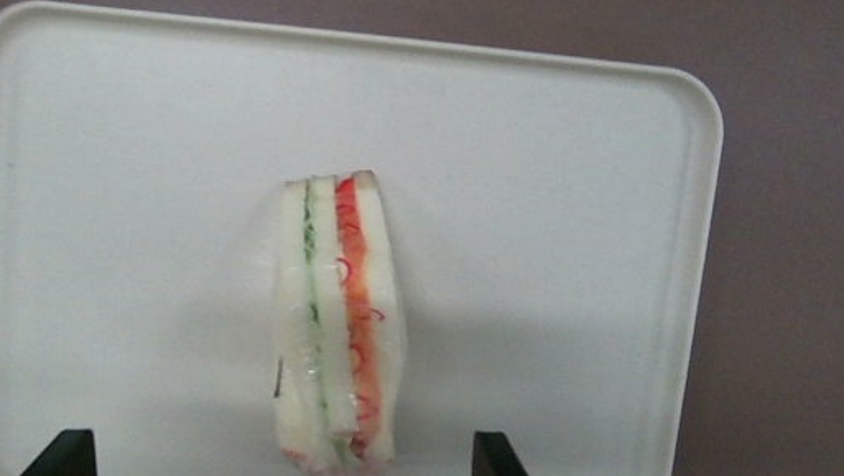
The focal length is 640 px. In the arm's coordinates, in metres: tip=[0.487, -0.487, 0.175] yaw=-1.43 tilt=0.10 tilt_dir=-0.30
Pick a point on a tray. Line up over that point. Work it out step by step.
Tray: at (550, 182)
Where the gripper would land: (296, 344)
Gap right in the picture ≈ 0.134 m
Gap up in the picture ≈ 0.066 m
Picture right, in the arm's axes = (cos(yaw), sin(yaw)) = (cos(-1.43), sin(-1.43)) = (0.140, -0.990)
Picture up, in the arm's axes = (-sin(yaw), cos(yaw)) = (0.990, 0.140)
Move = gap right × picture right + gap up × picture up = 0.134 × (0.140, -0.990) + 0.066 × (0.990, 0.140) = (0.084, -0.123) m
Goal = tip + move = (0.487, -0.487) + (0.084, -0.123) = (0.571, -0.610) m
Length of the move = √(0.084² + (-0.123)²) = 0.149 m
Lined up already (within 0.02 m)? 0.149 ≥ 0.02, so no
